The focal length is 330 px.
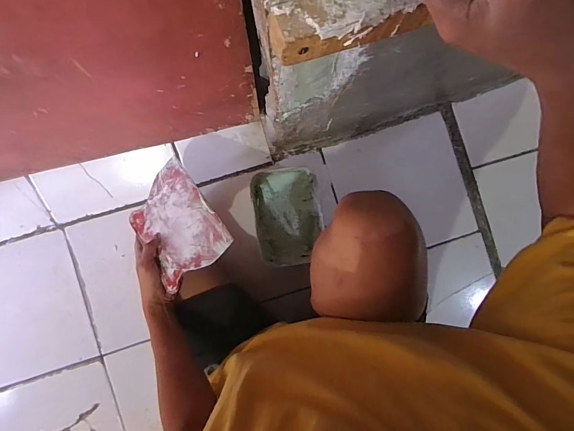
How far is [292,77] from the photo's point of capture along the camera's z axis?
14.27 inches

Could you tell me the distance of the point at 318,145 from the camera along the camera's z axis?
75.1 centimetres

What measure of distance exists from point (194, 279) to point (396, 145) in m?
0.54

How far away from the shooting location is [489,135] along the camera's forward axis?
0.73m

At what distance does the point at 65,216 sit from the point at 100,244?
0.325 feet

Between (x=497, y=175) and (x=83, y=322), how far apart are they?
96.5 cm

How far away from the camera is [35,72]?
1.166ft

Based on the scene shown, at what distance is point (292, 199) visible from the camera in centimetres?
72.2

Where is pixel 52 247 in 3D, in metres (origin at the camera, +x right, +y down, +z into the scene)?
(-0.519, 0.070, 0.735)

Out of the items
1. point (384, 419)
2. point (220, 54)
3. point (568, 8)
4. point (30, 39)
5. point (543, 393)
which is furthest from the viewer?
point (220, 54)

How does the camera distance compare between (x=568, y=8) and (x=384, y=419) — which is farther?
(x=384, y=419)

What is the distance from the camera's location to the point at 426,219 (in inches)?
31.28

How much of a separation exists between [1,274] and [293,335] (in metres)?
0.74

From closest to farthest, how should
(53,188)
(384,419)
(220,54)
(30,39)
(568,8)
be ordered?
(568,8), (384,419), (30,39), (220,54), (53,188)

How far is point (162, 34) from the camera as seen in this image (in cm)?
34.4

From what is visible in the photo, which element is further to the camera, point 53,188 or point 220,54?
point 53,188

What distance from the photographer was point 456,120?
2.539ft

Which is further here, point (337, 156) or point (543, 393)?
point (337, 156)

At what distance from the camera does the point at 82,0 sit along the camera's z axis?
0.27 m

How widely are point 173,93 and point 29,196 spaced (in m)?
0.47

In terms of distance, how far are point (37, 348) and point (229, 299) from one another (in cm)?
49.4

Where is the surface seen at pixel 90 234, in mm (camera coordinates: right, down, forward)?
(-429, 42, 727)

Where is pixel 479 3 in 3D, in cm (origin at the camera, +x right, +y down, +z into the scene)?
(10.3, -11.4, 17.8)
